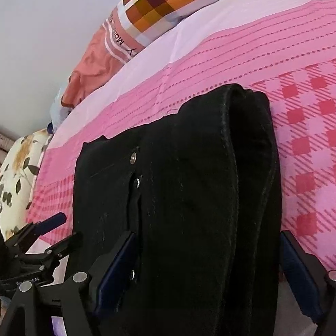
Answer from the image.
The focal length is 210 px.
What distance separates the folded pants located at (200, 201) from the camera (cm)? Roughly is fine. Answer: Around 11 centimeters.
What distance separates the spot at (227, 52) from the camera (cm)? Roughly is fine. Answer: Around 22 centimeters.
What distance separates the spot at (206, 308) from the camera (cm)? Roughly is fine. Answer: Around 8 centimeters.
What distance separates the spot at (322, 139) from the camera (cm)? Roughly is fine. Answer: Around 11 centimeters.
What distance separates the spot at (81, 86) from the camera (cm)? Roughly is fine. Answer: Around 59 centimeters.
